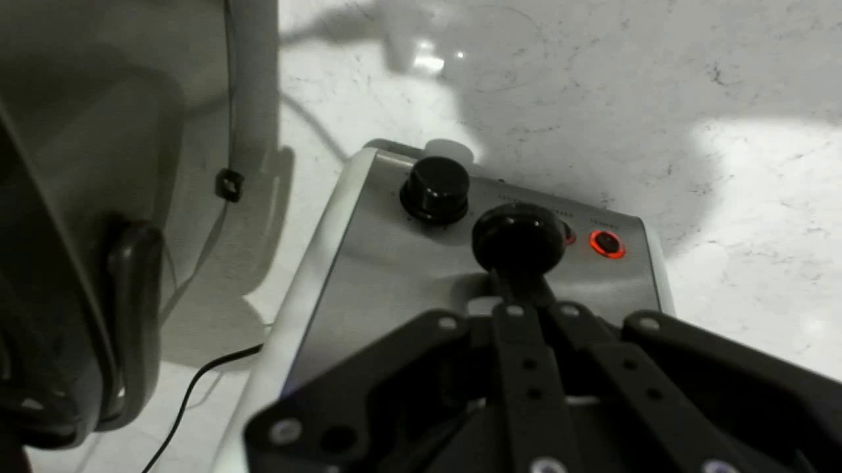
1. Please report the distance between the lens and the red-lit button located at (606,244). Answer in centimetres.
21.0 centimetres
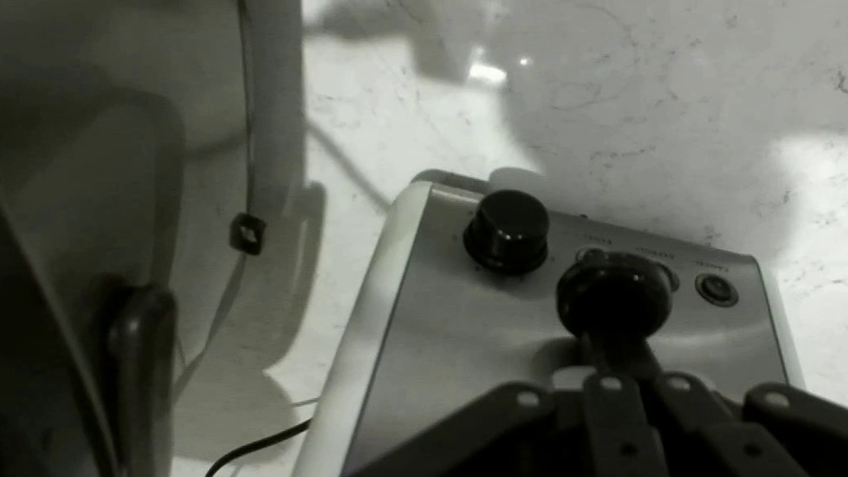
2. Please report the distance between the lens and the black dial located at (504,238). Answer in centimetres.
19.3 centimetres
